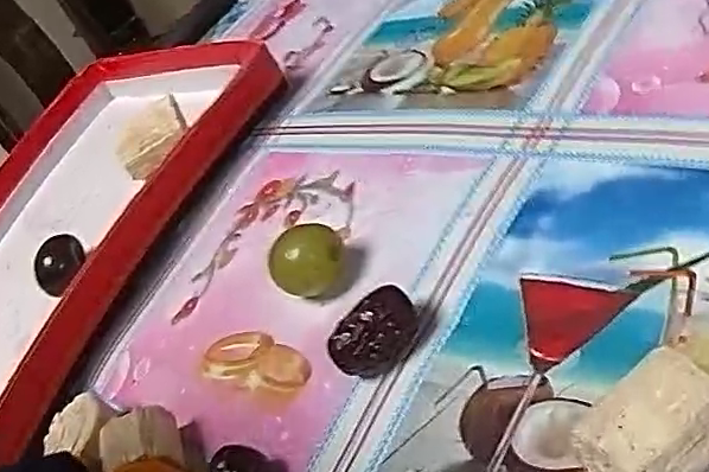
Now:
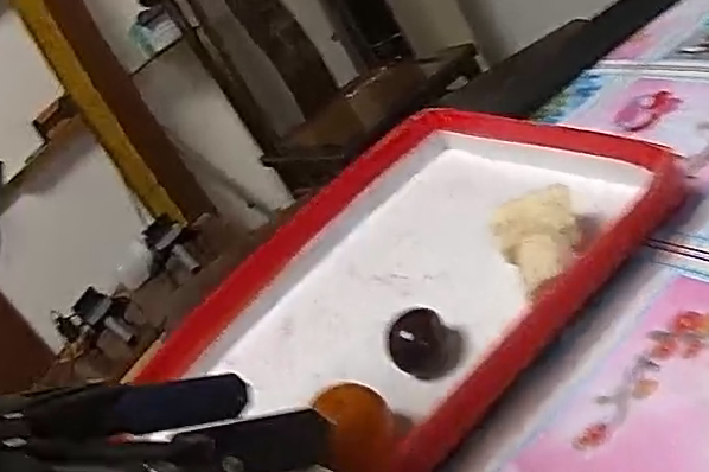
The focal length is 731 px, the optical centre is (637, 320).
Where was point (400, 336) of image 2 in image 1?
[42, 263]
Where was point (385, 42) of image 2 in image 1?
[123, 27]
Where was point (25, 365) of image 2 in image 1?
out of view
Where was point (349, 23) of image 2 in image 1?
[86, 16]
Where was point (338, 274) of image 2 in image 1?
[20, 233]
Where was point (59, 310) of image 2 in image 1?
out of view
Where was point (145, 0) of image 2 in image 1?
out of view
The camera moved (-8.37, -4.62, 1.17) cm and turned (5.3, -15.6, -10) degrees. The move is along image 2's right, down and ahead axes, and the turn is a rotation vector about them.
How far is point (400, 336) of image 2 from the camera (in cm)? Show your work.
Match in image 1: (42, 263)
Lens distortion: too large to triangulate
Estimated depth ≈ 30.0 cm
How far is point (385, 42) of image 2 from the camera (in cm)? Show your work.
Match in image 1: (123, 27)
Lens distortion: too large to triangulate
Estimated depth ≈ 178.0 cm
